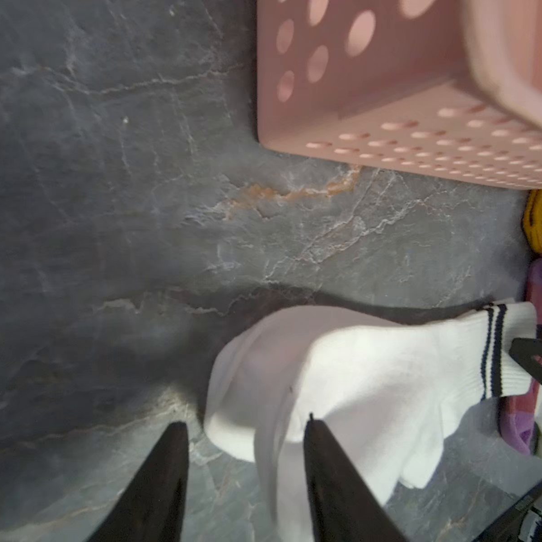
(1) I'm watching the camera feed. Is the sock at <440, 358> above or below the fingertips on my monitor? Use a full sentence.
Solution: In the shot, the sock at <440, 358> is above the fingertips.
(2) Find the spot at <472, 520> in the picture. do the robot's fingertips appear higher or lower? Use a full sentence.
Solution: The robot's fingertips are higher in the picture.
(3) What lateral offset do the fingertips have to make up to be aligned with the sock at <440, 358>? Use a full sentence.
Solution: The lateral move that lines the hand up with the sock at <440, 358> is 4.8 in to the right.
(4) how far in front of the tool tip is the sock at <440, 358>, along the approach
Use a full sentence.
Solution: The fingertips would draw even with the sock at <440, 358> after a forward move of 3.2 in.
